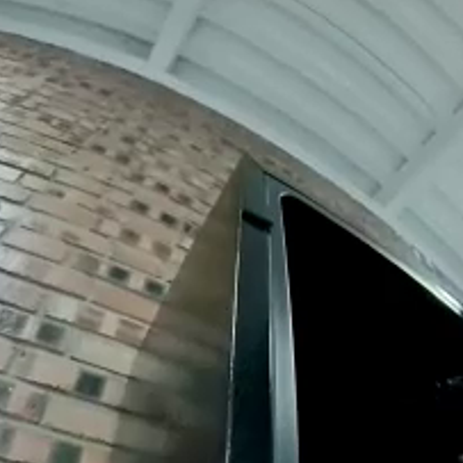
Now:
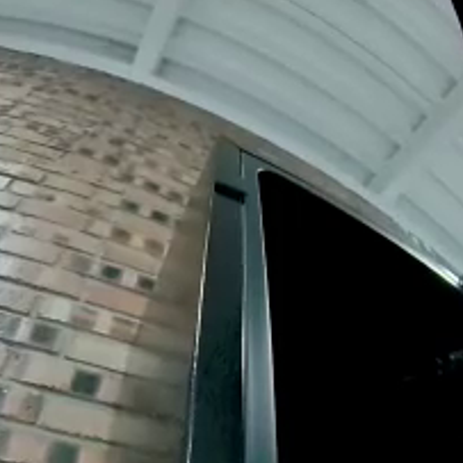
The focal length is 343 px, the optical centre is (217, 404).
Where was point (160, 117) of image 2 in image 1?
[172, 117]
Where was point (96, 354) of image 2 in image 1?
[102, 356]
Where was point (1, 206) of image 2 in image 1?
[11, 199]
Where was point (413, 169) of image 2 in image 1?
[419, 183]
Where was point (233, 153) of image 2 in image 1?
[257, 177]
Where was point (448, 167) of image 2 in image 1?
[453, 183]
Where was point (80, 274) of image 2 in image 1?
[88, 274]
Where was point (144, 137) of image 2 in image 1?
[156, 137]
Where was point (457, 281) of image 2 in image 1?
[459, 308]
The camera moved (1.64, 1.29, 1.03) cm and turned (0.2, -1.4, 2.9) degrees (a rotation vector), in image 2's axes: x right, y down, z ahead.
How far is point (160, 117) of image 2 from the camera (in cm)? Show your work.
In image 1: (172, 117)
Lens distortion: too large to triangulate
Depth ~ 99.5 cm
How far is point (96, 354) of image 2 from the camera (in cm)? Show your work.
In image 1: (102, 356)
Lens distortion: small
Without the rotation = (102, 356) rotated by (-0.2, 1.4, -2.9) degrees = (109, 363)
Parallax in x = 109 - 96 = 13 px
Pixels from centre = 109 - 217 = -108 px
Depth = (focal length * move right - pixels from centre * move ahead) / parallax = (343 * 1.64 - (-108) * 1.03) / 13 = (562.52 - (-111.24)) / 13 = 673.76 / 13 = 51.8 cm
